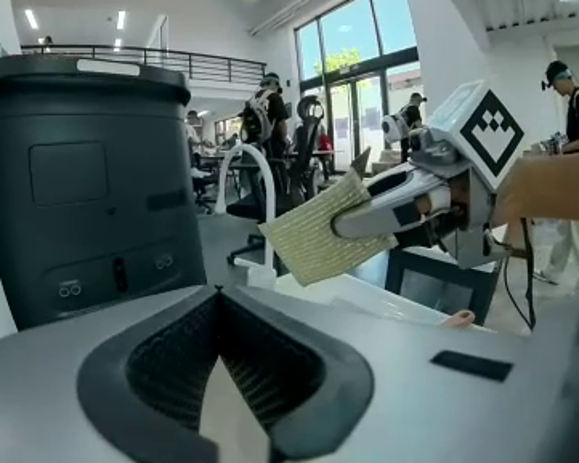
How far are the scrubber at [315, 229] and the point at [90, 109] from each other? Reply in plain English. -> The point at [90, 109] lies at a distance from the scrubber at [315, 229] of about 0.449 metres.
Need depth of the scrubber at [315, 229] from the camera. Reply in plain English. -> The camera is separated from the scrubber at [315, 229] by 0.255 metres.
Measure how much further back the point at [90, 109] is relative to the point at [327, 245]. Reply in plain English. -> The distance from the camera to the point at [90, 109] exceeds that to the point at [327, 245] by 0.049 metres.
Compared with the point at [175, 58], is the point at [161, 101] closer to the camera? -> yes
